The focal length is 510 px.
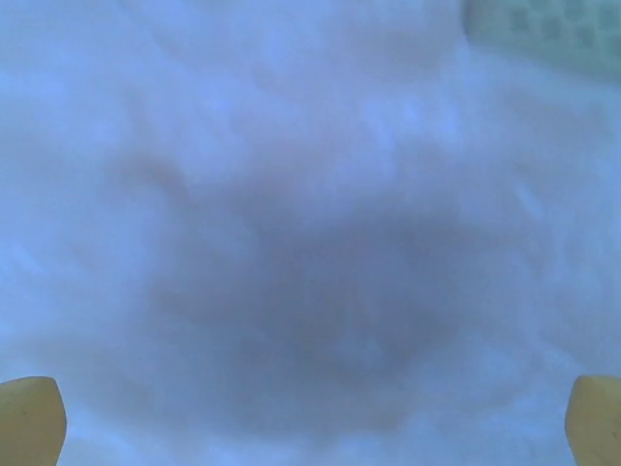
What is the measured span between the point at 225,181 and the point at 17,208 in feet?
0.237

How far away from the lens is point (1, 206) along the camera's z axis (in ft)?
0.576

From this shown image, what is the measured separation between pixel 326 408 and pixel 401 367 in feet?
0.098

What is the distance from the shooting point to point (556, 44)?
0.720ft

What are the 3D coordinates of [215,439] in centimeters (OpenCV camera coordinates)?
(-3.0, 6.5, 16.5)

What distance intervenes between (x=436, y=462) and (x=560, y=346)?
65 millimetres

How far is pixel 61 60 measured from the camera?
0.196m

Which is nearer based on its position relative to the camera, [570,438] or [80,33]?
[570,438]

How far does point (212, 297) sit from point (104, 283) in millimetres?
36

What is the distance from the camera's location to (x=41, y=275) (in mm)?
171

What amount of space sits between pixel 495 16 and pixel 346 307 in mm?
137

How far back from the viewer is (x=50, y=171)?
18.2cm

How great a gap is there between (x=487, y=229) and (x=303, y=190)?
7.4 centimetres

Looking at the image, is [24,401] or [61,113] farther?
[61,113]

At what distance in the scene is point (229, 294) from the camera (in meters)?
0.179

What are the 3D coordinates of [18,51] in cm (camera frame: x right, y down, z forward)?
(-11.3, -7.0, 19.4)

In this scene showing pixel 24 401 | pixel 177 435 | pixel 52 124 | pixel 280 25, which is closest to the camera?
pixel 24 401

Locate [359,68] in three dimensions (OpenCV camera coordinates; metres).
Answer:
(0.021, -0.071, 0.216)

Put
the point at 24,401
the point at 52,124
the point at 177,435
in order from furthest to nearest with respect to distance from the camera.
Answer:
the point at 52,124 → the point at 177,435 → the point at 24,401

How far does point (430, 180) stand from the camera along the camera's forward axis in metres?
0.205

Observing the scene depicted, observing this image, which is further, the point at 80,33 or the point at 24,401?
the point at 80,33

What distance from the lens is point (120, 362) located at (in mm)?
167

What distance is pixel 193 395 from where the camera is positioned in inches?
6.60
